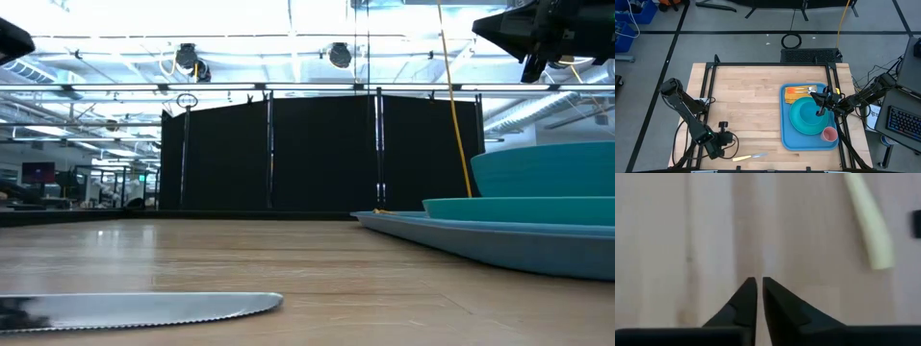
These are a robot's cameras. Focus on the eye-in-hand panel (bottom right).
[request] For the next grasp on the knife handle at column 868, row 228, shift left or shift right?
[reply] right
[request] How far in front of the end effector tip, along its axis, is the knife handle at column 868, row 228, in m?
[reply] 0.079 m
